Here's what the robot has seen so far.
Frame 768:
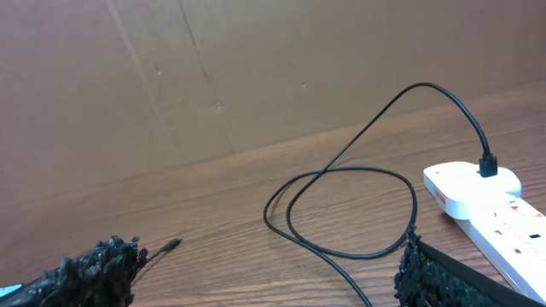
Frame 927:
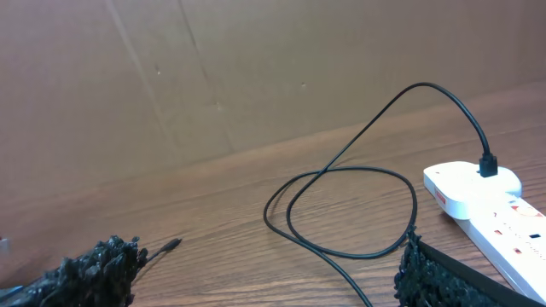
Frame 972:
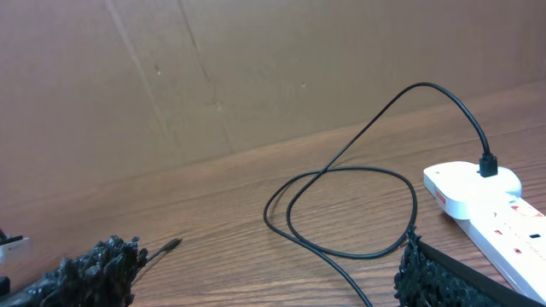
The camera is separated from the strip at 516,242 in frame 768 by 24 centimeters.
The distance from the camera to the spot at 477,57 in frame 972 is 54 centimeters.
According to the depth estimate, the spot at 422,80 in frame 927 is 57 centimeters from the camera.
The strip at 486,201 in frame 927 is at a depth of 26 centimeters.
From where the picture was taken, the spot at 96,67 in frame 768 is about 60 centimeters away.
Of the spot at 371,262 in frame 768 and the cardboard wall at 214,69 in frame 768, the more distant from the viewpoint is the cardboard wall at 214,69 in frame 768.
